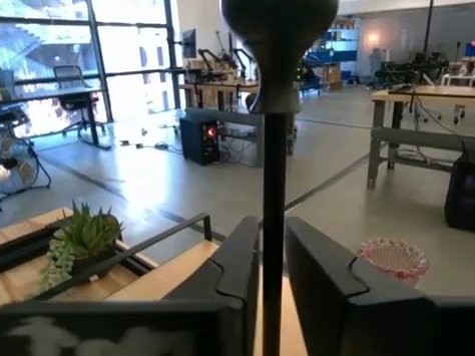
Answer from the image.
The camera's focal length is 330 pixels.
the pink holder at (396,257) ahead of fingertips along the gripper's axis: 65 millimetres
the black stemmed holder at (279,25) separation from fingertips: 64 millimetres
wrist image vertical delta from the gripper axis to the pink holder at (396,257): down 54 millimetres
the pink holder at (396,257) lateral displacement relative to the gripper: right 76 millimetres
